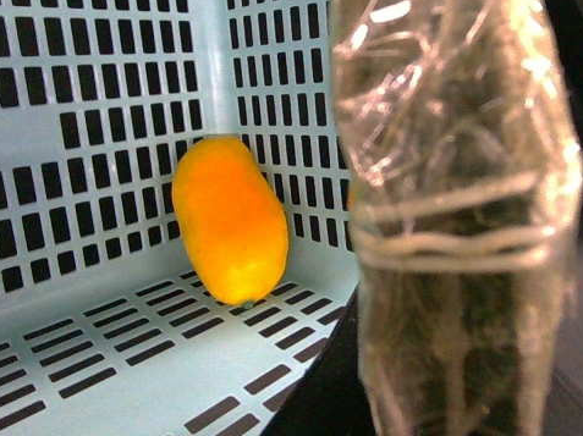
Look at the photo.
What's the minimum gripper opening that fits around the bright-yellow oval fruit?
approximately 2.4 in
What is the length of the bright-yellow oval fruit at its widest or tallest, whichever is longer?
approximately 4.3 in
